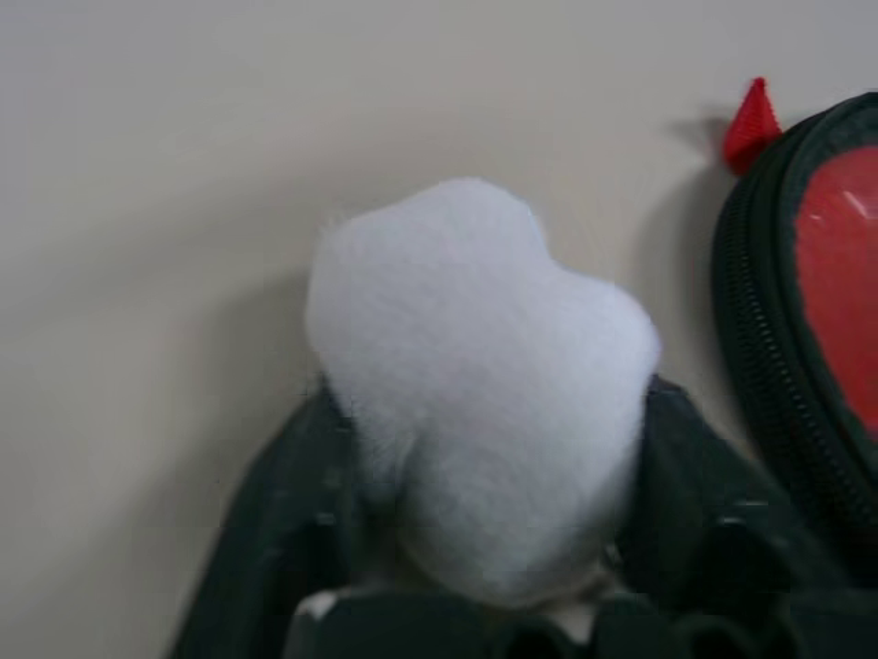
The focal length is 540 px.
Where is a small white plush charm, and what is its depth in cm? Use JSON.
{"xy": [489, 370], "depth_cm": 7.1}
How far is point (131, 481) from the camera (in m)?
0.087
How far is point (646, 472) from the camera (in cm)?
7.3
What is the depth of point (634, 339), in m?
0.078
